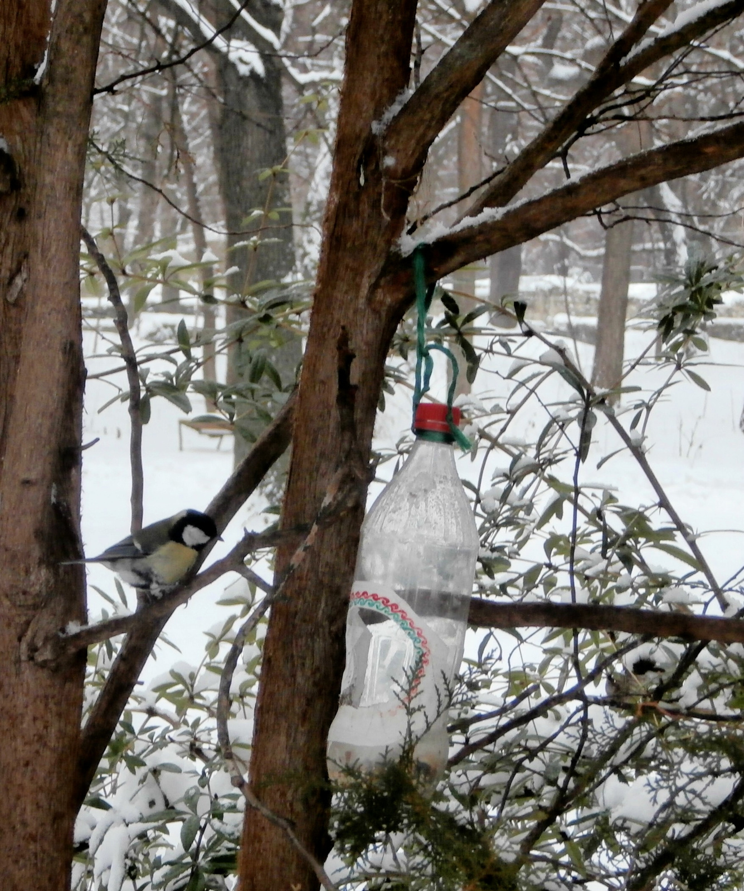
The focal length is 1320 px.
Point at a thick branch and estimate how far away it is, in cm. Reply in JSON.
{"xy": [151, 629], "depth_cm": 111.0}
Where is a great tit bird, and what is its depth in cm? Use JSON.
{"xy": [159, 552], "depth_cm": 132.8}
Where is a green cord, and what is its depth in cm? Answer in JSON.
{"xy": [426, 347], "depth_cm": 103.5}
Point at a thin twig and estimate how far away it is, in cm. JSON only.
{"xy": [131, 375], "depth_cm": 116.0}
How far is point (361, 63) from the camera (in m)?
1.004
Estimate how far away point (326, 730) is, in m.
1.006
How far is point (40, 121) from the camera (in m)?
1.053
